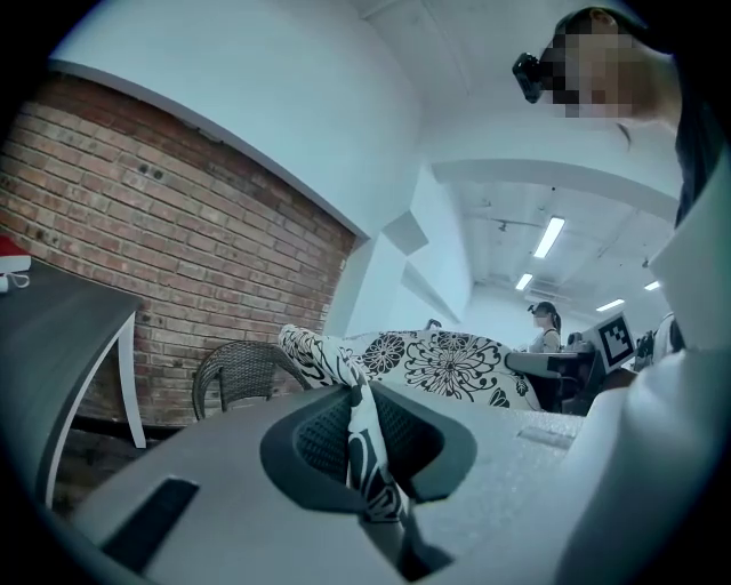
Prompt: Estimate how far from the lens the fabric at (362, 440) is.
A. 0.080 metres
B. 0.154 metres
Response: A. 0.080 metres

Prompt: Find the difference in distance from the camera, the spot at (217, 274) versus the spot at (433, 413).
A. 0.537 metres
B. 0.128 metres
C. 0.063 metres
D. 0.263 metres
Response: A. 0.537 metres

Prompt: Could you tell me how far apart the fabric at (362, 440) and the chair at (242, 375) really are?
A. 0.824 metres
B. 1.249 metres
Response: A. 0.824 metres

